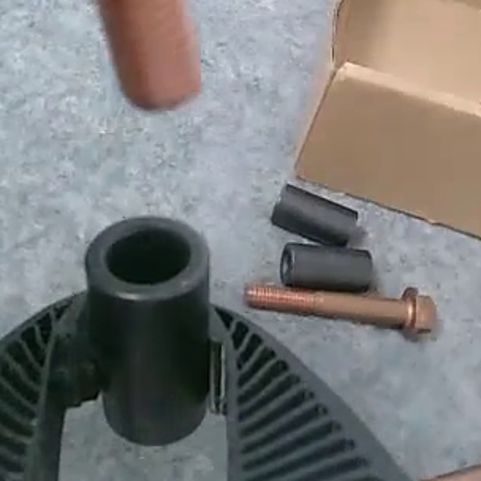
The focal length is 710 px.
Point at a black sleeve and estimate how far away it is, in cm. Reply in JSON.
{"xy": [147, 325], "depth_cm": 11.0}
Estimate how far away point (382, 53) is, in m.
0.403
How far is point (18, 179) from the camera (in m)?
0.308
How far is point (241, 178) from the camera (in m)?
0.330
